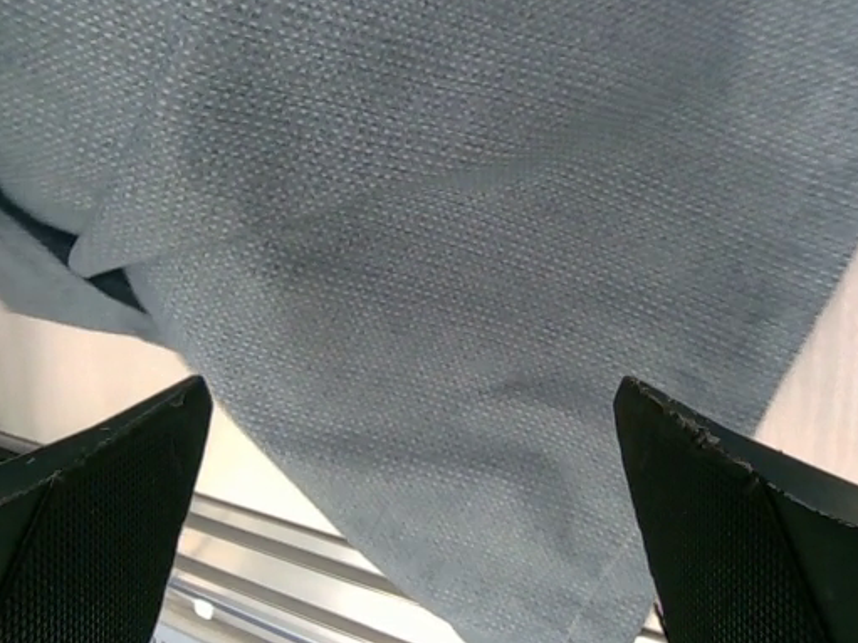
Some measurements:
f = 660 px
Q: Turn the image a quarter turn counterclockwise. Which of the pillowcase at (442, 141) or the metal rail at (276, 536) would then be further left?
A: the pillowcase
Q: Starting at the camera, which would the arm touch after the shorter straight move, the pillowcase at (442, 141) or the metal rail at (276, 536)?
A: the pillowcase
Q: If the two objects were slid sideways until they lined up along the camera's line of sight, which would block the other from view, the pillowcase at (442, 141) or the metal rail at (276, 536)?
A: the pillowcase
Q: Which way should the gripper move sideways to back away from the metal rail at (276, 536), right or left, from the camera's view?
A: right
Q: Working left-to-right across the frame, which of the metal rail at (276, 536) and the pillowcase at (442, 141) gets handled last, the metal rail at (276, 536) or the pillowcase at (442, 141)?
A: the pillowcase
